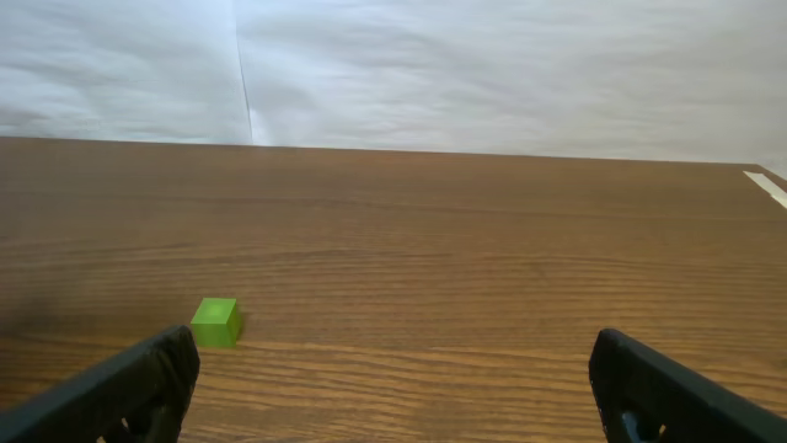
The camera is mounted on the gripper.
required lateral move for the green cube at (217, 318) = left
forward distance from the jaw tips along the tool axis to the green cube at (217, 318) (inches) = 6.1
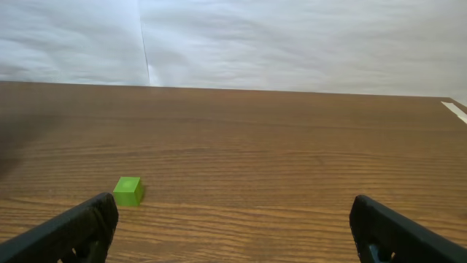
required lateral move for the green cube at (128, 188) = left
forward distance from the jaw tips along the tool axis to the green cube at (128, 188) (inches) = 6.1
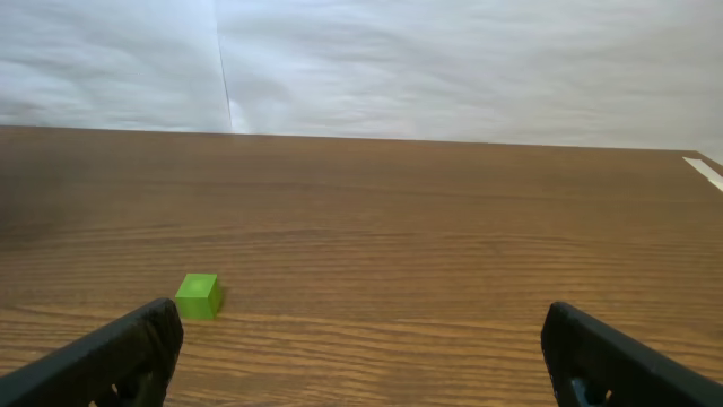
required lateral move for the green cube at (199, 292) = left
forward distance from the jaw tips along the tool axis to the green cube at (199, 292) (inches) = 6.1
